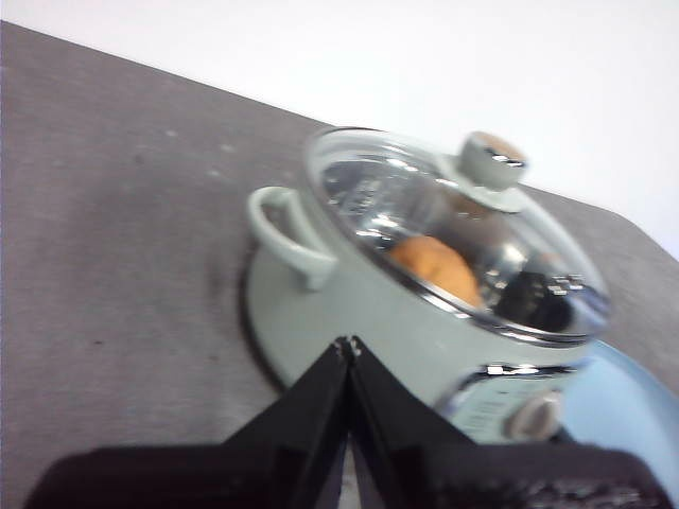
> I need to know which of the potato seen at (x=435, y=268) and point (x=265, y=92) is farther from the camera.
Point (x=265, y=92)
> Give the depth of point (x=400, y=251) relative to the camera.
Around 38.1 centimeters
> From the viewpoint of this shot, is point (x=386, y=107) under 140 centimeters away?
Yes
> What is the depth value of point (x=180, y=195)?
Around 47.2 centimeters
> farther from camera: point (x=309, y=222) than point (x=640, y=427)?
No
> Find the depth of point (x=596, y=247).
Around 86.3 centimeters
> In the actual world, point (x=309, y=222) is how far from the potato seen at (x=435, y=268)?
Around 11.6 centimeters
